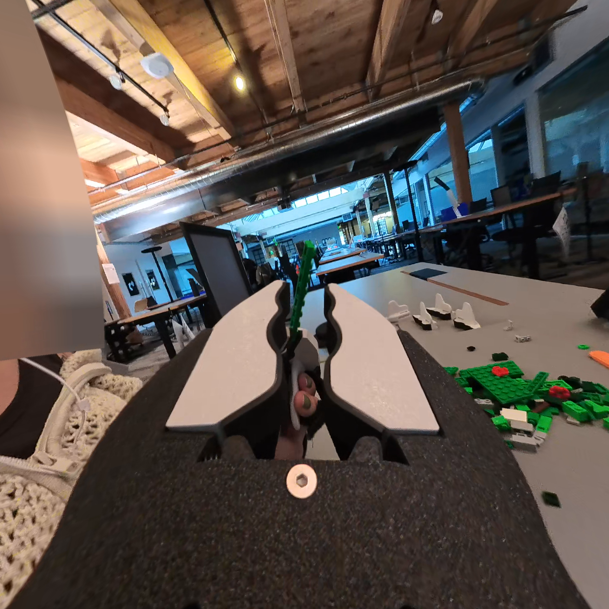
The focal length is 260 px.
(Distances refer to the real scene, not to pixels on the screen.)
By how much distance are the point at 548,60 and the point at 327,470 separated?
6.368m

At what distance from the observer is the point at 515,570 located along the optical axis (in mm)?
39

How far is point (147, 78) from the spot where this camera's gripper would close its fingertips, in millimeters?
4431

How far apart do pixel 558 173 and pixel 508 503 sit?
4.132 metres

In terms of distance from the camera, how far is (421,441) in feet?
0.198

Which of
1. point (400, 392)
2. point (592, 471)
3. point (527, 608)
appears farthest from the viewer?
point (592, 471)

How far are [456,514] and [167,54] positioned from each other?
392.7 centimetres

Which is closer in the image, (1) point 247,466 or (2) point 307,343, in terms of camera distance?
(1) point 247,466

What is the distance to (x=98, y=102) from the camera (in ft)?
10.385

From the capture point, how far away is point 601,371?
0.291 m

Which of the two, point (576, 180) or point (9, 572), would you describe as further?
point (576, 180)

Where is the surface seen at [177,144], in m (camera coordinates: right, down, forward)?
(-2.198, -2.775, 4.432)

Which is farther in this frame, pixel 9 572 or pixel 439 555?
pixel 9 572

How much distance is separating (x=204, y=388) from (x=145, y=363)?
469.6 centimetres

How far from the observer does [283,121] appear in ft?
13.396

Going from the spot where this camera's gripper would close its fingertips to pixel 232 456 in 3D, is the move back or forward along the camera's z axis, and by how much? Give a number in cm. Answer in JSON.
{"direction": "back", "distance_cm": 8.7}

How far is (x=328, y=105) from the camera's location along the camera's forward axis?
4430 mm

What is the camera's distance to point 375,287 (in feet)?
4.106

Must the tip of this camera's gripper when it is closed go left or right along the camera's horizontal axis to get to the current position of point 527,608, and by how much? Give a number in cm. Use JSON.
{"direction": "right", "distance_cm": 3.1}

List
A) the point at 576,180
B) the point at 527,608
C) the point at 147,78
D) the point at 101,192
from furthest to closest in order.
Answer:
the point at 101,192
the point at 147,78
the point at 576,180
the point at 527,608

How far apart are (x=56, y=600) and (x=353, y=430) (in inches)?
2.32

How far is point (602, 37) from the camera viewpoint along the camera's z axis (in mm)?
3129

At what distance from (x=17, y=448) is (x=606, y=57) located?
598.7 cm

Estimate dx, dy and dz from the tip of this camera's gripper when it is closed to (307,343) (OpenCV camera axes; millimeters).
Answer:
(1, 35, 24)

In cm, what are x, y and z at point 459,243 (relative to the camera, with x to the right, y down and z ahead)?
(240.9, -94.6, 398.0)

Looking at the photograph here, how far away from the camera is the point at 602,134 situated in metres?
3.513

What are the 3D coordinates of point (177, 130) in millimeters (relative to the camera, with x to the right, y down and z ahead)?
(-2043, -2800, 4119)
